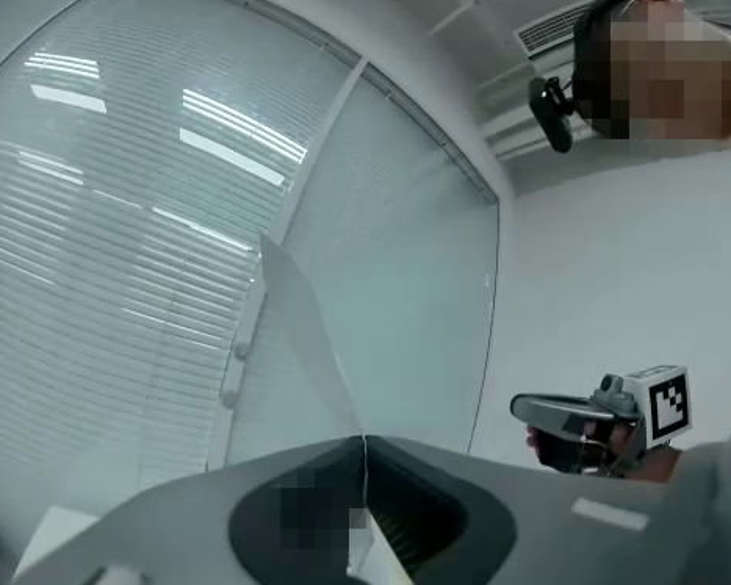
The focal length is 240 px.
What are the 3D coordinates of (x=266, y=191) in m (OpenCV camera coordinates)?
(-0.244, -0.256, 0.556)

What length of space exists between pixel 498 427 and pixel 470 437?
0.164m

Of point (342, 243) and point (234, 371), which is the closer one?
point (234, 371)

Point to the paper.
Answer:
(306, 335)

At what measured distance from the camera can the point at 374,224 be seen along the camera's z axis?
2.503ft

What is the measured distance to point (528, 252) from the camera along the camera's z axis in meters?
1.332

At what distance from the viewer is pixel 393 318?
29.99 inches

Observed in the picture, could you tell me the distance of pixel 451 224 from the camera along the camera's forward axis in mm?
1031

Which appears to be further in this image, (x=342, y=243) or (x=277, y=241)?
(x=342, y=243)

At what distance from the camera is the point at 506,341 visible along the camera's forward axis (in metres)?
1.190

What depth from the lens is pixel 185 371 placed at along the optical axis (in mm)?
405

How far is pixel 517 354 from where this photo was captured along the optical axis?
111.4 cm

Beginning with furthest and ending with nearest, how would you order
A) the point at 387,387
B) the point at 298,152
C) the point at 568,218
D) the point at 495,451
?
the point at 568,218, the point at 495,451, the point at 387,387, the point at 298,152

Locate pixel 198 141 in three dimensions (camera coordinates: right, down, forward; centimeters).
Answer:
(-39.7, -37.4, 46.2)

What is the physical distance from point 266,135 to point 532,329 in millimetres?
1434

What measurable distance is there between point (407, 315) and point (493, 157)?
1428 millimetres

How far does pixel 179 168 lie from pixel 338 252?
452 mm

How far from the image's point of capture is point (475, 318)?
3.510 feet
